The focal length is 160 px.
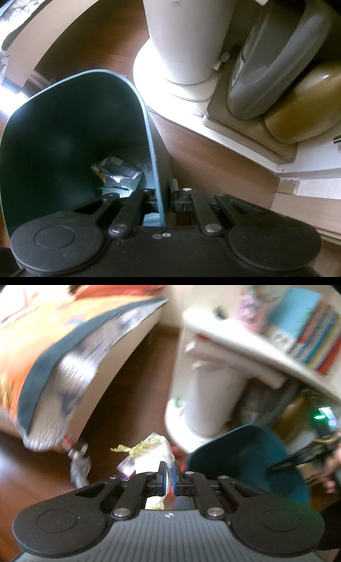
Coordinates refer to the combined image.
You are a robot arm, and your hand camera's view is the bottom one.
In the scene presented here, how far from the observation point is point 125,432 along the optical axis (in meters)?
0.599

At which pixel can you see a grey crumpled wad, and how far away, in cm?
[79,470], 44.2 cm

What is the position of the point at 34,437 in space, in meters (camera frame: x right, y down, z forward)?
(-0.266, 0.021, 0.226)

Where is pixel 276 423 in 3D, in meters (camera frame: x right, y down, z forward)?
(0.401, -0.015, 0.491)

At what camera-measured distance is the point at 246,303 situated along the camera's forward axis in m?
0.304

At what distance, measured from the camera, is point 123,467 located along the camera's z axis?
1.544 feet

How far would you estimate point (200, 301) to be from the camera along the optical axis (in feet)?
1.217

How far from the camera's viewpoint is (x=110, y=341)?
0.385m

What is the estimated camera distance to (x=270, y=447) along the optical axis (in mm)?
320

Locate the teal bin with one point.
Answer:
(245, 455)

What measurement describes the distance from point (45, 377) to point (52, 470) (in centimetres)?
39.5

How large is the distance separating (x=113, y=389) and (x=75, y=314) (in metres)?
0.425

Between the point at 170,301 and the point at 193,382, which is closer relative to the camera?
the point at 193,382

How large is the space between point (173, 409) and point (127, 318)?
428 millimetres

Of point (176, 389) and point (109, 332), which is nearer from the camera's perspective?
point (109, 332)

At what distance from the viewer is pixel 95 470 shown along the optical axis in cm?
48.0

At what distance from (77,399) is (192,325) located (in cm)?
30.7

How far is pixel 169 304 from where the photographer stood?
111.3cm

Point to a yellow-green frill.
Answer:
(143, 446)

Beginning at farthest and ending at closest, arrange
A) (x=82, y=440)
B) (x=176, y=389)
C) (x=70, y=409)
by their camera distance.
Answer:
(x=176, y=389)
(x=82, y=440)
(x=70, y=409)
